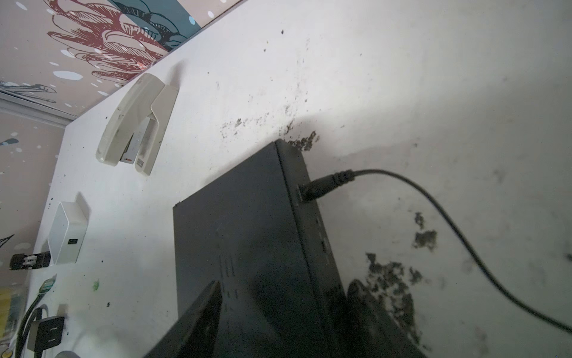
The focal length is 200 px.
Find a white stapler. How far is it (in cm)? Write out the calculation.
Location: (147, 101)
Edges: (123, 161), (156, 77)
Size in the image = √((156 − 123)² + (161 − 77)²) = 90 px
Real size ≈ 9.3 cm
Depth = focal length × real size ÷ size in the image = 200 × 9.3 ÷ 90 = 20.7 cm
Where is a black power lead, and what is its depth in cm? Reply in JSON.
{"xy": [338, 179], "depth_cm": 10.1}
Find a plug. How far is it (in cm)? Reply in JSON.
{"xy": [48, 337], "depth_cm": 28.8}
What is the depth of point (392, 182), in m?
0.097
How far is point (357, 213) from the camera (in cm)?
10.3
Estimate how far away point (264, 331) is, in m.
0.087
